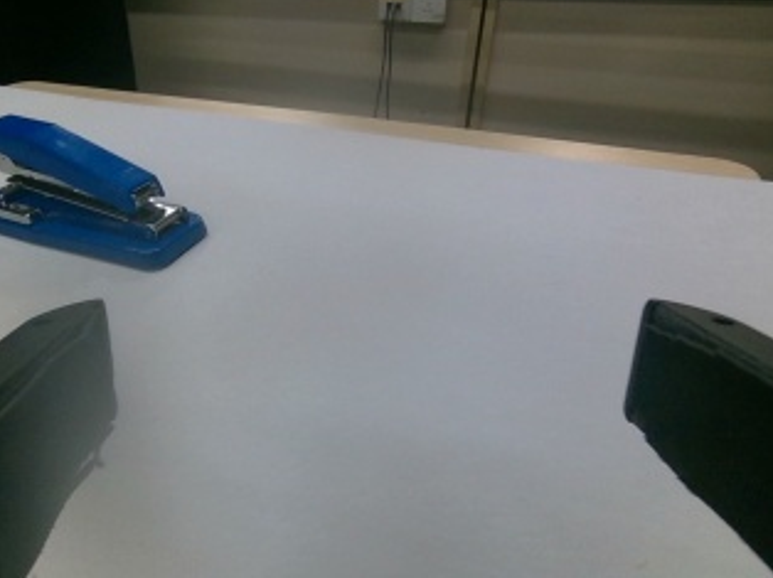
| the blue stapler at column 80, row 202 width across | 57 millimetres |
